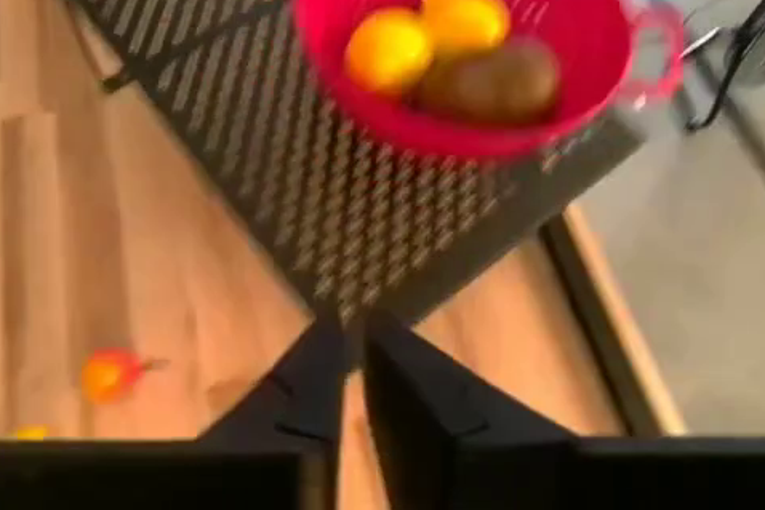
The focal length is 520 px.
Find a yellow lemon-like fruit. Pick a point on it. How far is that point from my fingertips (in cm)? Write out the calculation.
Where the fingertips would meet: pixel (360, 328), depth ≈ 10.9 cm
Yellow lemon-like fruit: pixel (464, 11), depth ≈ 25.3 cm
Forward = object depth − fingertip depth = 25.3 − 10.9 = 14.4 cm
Right of the fingertips ≈ 6.5 cm
Down from the fingertips ≈ -13.0 cm
Straight-line distance = √(forward² + right² + down²) = √(14.4² + 6.5² + (-13.0)²) = 20.5 cm
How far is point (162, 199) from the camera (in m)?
0.407
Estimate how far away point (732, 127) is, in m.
1.538
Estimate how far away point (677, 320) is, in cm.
129.5
